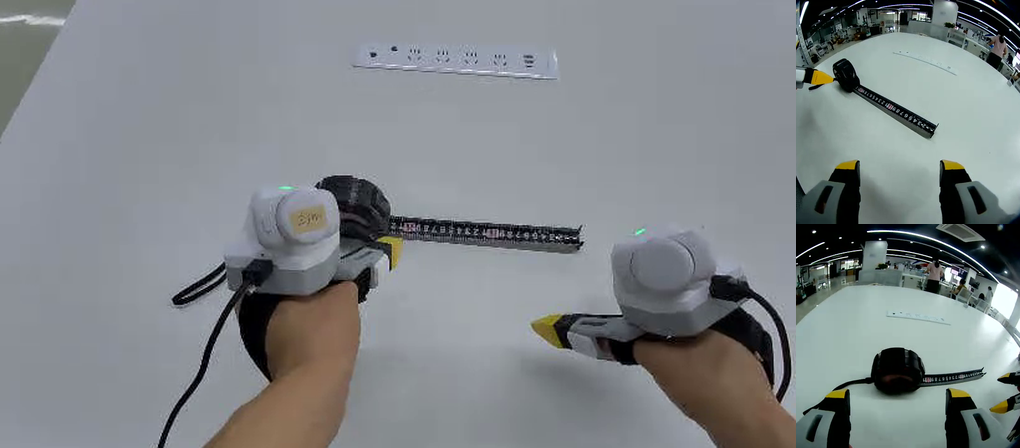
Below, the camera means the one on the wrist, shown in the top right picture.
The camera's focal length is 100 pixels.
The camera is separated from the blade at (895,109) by 20 centimetres.
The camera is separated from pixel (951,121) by 21 centimetres.
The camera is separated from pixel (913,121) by 18 centimetres.
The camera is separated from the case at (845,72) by 19 centimetres.
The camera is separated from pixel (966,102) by 25 centimetres.
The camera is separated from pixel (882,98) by 21 centimetres.
